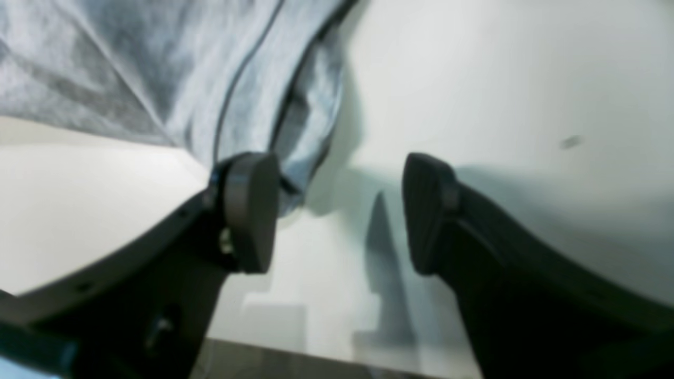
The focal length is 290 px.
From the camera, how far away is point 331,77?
0.142 m

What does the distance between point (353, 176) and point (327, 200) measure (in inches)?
0.72

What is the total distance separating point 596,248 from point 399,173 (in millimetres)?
104

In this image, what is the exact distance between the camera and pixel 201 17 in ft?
0.486

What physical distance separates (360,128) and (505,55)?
76 millimetres

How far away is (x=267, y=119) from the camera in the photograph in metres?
0.139

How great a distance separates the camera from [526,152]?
0.139 m

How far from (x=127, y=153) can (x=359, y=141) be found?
0.131m

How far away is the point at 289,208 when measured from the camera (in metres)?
0.148

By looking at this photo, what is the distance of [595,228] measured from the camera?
14.0 centimetres

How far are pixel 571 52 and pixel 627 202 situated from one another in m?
0.077

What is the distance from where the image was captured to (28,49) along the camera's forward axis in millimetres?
148

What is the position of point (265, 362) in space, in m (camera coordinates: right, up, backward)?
(-0.041, -0.097, -0.162)

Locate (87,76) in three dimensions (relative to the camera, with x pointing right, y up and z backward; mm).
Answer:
(-131, 59, -150)

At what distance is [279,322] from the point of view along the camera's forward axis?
15.9 cm

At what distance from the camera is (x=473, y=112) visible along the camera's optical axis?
140mm

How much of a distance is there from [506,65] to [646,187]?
0.089 m

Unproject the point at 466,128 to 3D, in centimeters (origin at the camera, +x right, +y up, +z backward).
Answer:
(6.3, 3.0, -14.1)
